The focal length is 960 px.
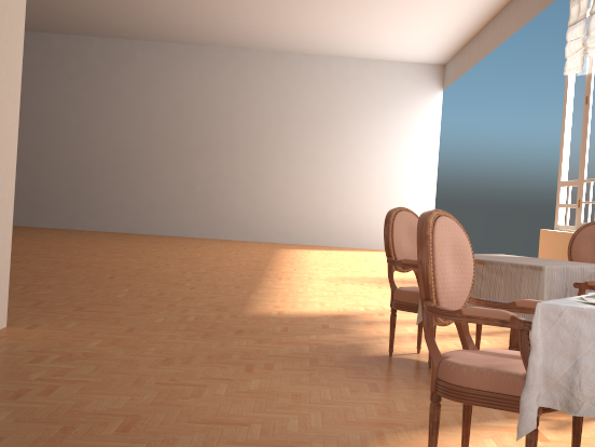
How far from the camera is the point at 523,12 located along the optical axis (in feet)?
41.5

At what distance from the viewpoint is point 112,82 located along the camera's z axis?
20172 millimetres

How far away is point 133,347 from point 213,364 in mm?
668

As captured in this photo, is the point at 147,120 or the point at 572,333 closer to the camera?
the point at 572,333

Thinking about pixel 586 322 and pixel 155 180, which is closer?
pixel 586 322

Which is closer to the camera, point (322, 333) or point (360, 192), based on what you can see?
point (322, 333)

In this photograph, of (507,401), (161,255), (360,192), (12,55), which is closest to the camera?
(507,401)

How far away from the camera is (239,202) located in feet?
66.3

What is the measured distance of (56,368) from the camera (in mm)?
4923

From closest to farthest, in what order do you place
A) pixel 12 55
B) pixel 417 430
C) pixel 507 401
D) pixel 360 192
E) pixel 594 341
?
pixel 594 341
pixel 507 401
pixel 417 430
pixel 12 55
pixel 360 192

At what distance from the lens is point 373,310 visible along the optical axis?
8.46m

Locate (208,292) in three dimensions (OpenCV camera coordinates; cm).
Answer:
(-84, 65, 918)

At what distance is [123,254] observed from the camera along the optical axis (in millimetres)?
13708

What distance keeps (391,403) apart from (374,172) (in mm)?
15807

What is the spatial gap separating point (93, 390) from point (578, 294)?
8.05 feet

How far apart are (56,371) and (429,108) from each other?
52.8 ft

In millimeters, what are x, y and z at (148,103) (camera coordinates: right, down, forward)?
(-3081, -2494, 20161)

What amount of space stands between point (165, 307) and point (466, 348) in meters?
4.63

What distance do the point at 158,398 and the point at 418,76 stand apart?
54.3 ft

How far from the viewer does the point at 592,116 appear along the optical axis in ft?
29.1

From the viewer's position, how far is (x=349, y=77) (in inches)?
792

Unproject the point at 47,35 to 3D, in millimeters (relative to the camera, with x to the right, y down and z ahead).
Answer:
(-5113, -3872, 20160)

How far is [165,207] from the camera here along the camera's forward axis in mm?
20219
